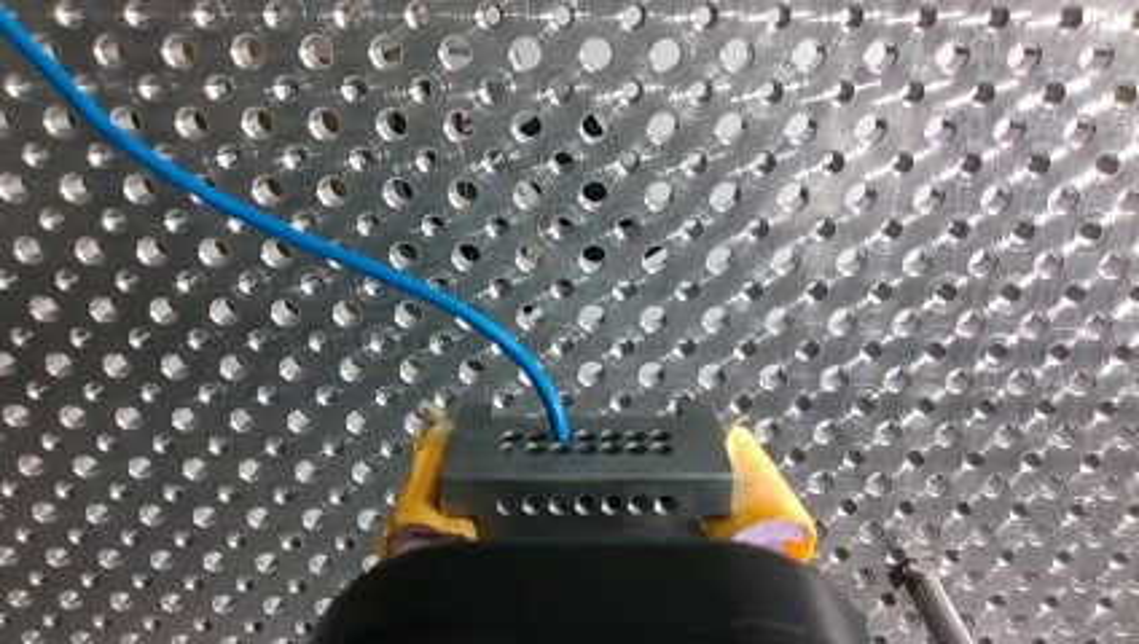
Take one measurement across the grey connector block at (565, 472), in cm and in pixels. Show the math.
Actual size ≈ 4.1 cm
Endpoints: (444, 472), (732, 472)
Size in pixels = 732 - 444 = 288 px
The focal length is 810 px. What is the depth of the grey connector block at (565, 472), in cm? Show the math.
Distance from the camera = focal length · actual size / size in pixels = 810 · 4.1 / 288 = 11.5 cm
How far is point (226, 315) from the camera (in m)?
0.27
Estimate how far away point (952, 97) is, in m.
0.23
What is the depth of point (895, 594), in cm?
30.1
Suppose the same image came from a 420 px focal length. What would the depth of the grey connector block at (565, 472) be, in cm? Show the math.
Distance from the camera = focal length · actual size / size in pixels = 420 · 4.1 / 288 = 6.0 cm
